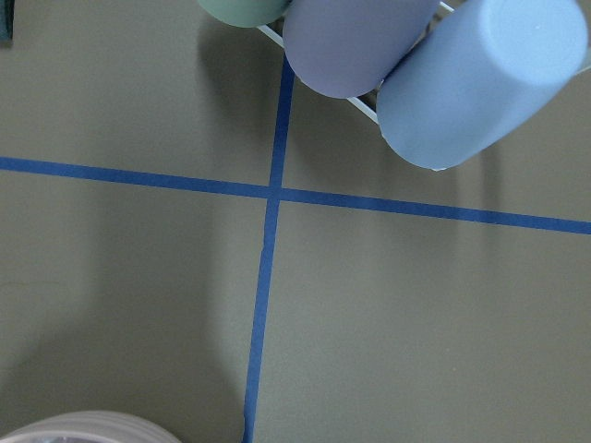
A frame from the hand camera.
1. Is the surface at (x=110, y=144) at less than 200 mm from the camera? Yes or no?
no
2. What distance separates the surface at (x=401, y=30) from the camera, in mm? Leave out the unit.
217
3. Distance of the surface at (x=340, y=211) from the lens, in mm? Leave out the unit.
345
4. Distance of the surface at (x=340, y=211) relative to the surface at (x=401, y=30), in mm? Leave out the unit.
158
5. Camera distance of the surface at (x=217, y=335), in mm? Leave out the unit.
344
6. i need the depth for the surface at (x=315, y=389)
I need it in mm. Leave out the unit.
349
